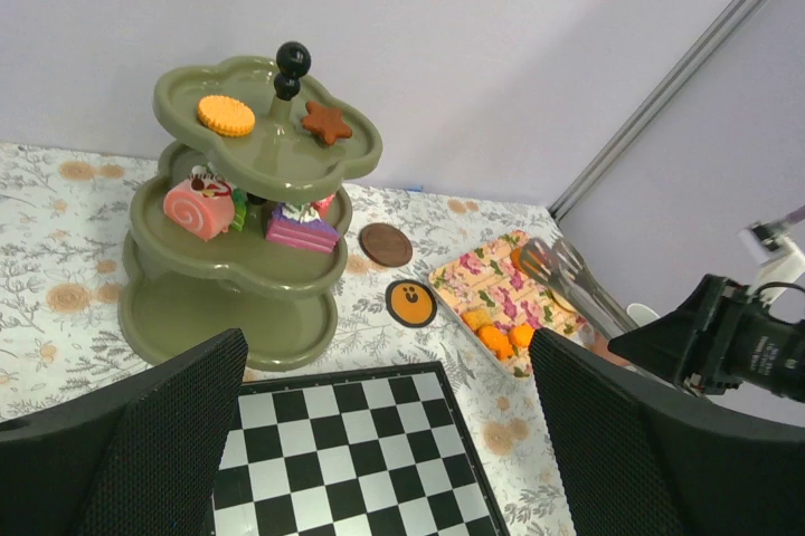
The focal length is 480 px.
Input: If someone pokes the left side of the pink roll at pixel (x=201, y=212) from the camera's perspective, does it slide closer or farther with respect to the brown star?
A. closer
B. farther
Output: A
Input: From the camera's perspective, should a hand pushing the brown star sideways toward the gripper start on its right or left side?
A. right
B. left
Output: B
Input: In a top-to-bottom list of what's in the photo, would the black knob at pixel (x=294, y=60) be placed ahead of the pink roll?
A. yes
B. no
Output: A
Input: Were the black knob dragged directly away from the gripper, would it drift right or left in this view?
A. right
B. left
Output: B
